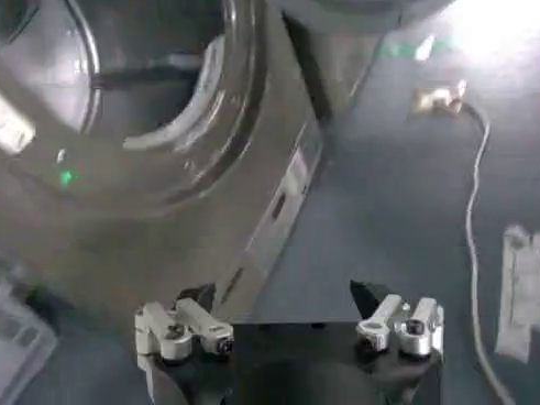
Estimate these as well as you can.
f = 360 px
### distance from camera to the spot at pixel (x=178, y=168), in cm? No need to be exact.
58 cm

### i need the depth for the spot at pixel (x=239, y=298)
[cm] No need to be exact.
67 cm

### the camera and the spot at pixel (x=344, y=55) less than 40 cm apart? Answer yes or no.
no

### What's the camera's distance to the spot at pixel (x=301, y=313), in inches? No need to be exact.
26 in

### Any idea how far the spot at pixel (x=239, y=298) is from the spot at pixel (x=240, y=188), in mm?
203 mm

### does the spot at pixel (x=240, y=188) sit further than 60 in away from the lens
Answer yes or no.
no

